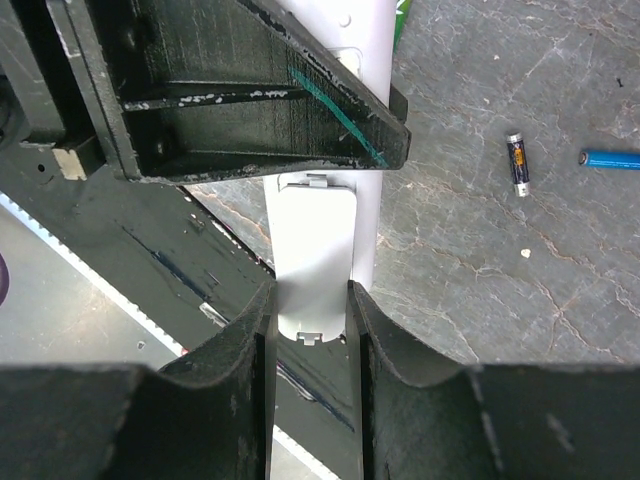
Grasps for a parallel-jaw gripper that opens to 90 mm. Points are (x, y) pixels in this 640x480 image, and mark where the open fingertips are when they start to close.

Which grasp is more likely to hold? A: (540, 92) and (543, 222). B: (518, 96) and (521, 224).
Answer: B

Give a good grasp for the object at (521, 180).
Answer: [[492, 170], [540, 158]]

